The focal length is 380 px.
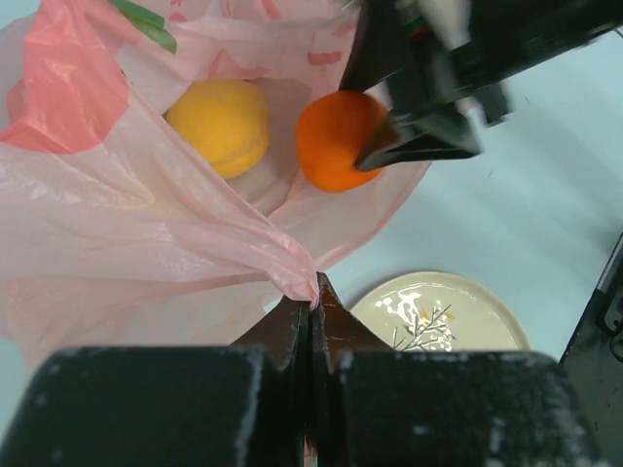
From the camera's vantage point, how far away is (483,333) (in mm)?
350

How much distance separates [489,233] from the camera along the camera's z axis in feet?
1.238

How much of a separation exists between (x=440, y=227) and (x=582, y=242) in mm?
168

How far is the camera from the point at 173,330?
0.297 meters

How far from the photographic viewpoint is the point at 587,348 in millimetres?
376

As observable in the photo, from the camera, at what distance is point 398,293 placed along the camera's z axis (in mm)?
339

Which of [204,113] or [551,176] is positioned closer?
[204,113]

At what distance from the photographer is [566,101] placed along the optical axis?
429 millimetres

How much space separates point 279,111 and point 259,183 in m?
0.065

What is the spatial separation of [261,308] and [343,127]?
0.159 m

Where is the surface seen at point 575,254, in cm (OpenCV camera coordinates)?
(27.6, 2.4, 39.6)

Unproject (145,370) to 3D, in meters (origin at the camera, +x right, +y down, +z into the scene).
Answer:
(-0.015, 0.012, 0.033)

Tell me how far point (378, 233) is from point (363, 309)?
0.071 meters

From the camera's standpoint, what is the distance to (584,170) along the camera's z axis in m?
0.417

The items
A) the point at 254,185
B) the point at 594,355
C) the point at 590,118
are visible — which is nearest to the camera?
the point at 254,185

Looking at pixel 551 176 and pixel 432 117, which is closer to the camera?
pixel 432 117

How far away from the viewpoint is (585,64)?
17.52 inches

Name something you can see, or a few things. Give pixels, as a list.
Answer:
- crinkly pink plastic bag (147,244)
